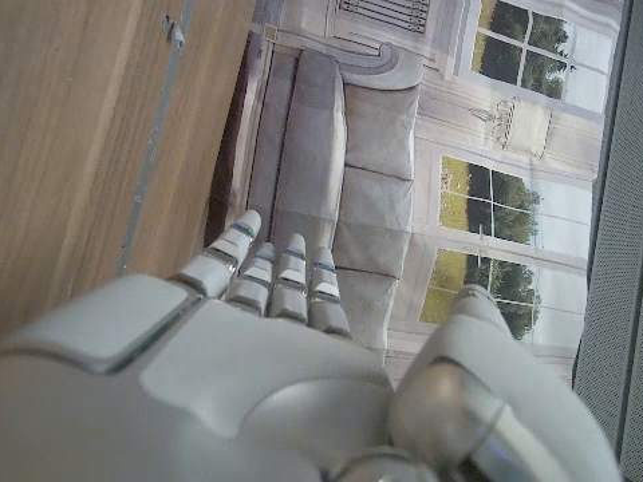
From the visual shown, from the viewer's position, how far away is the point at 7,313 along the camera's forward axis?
179 mm

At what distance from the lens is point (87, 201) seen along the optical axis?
0.227 m

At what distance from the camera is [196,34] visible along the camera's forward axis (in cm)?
35.3

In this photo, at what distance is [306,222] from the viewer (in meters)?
0.574

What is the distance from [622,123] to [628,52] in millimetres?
357

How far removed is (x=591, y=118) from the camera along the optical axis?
2.245 feet

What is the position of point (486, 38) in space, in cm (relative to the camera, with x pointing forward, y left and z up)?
(65.6, -37.5, 42.1)

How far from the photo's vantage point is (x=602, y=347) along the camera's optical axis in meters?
1.141

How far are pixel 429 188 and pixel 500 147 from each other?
0.722ft

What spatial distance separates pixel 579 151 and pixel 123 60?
0.906 metres

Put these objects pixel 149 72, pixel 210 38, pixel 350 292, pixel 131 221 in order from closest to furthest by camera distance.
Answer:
1. pixel 149 72
2. pixel 131 221
3. pixel 210 38
4. pixel 350 292

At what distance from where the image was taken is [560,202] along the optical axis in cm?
66.0

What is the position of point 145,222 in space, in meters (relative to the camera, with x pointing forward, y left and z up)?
(0.329, 0.183, 0.017)

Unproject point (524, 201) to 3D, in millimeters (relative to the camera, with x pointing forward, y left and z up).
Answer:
(649, -466, 83)

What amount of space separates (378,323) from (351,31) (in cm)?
55.6

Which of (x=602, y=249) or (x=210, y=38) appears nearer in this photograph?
(x=210, y=38)

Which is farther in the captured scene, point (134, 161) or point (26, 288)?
point (134, 161)

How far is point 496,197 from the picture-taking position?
63.7 centimetres

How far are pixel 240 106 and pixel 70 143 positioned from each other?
41.7 cm

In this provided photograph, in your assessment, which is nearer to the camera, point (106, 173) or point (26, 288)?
point (26, 288)

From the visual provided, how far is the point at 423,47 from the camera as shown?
63.2 cm

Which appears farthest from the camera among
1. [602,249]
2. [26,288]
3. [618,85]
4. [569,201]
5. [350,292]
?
[618,85]

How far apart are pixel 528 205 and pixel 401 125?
340mm
